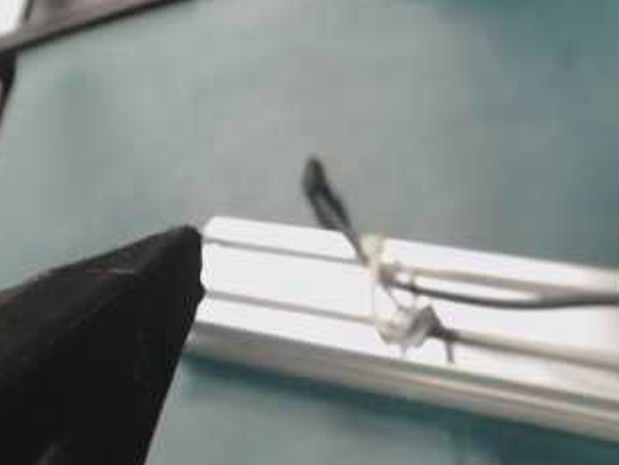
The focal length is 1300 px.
Input: Let me know the depth of the spot at pixel (431, 299). I need it in inches.
Output: It's roughly 20.3 inches from the lens.
Input: How distant is the spot at pixel (117, 219) from the plug at (317, 187) (inches)?
Output: Just about 4.5 inches.
Input: What's the z-distance of the plug at (317, 187) from the camera (inches)?
Output: 25.4 inches from the camera.
Input: From the spot at pixel (343, 69), how far is the spot at pixel (431, 299) (inches)?
Output: Around 9.2 inches.
Input: Which has more distance from the camera: the spot at pixel (343, 69) or the spot at pixel (575, 243)?
Output: Looks like the spot at pixel (343, 69).
